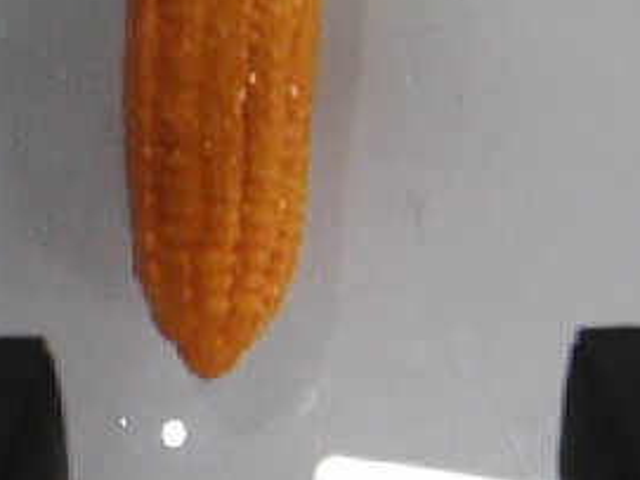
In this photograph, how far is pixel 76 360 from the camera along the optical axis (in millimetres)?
277

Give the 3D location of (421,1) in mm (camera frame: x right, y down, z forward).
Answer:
(25, -58, 280)

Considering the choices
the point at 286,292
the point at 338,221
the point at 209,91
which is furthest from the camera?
the point at 338,221

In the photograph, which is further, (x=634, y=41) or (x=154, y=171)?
(x=634, y=41)

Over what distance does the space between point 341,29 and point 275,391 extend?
88 millimetres

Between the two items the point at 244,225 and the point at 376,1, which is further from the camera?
the point at 376,1

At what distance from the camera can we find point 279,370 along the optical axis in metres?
0.28

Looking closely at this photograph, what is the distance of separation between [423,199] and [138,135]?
0.249 ft

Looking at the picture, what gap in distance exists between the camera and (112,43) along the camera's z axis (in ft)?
0.90

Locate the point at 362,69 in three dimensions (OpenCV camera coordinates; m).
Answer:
(0.010, -0.041, 0.279)

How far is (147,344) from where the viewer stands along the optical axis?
0.28 meters

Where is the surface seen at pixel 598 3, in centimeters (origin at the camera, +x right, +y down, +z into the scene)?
(6.8, -5.8, 28.3)

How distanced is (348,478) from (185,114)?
9.9 centimetres

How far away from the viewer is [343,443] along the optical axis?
0.28m

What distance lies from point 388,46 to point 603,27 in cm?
5.3

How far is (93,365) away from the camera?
277 mm

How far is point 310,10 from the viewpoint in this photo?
9.57 inches

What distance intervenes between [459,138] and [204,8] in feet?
0.25

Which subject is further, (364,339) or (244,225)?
(364,339)

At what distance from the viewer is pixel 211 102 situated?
23.7 centimetres

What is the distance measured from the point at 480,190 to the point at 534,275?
2.4 cm

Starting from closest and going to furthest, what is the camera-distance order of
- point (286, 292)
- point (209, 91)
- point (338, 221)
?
1. point (209, 91)
2. point (286, 292)
3. point (338, 221)

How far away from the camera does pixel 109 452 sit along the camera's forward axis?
27.9 centimetres
